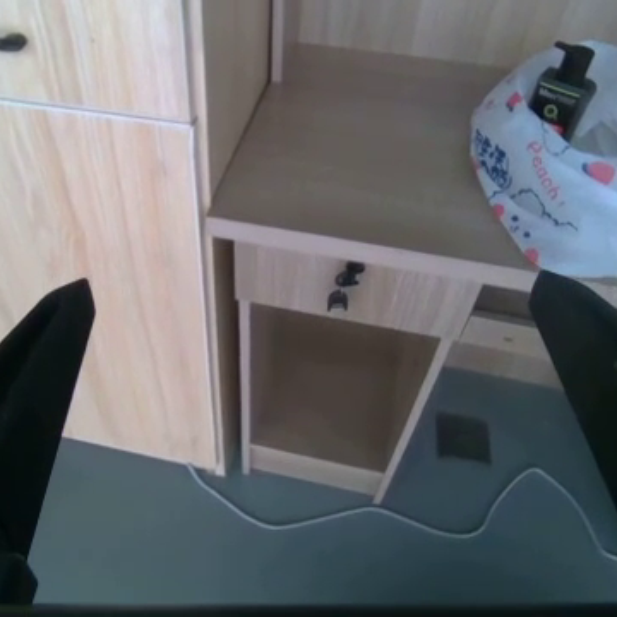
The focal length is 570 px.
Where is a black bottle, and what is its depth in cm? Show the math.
Pixel: (561, 95)
Endpoints: (540, 75), (590, 100)
Apparent span = sqrt((590 - 540)^2 + (100 - 75)^2) = 56 px
Physical span ≈ 6.1 cm
Distance = focal length * physical span / apparent span = 570 * 6.1 / 56 = 62.1 cm
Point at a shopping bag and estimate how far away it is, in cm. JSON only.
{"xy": [600, 180], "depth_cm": 52.0}
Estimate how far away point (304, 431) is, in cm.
105.2
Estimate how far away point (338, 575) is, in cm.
101.2
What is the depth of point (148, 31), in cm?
46.7
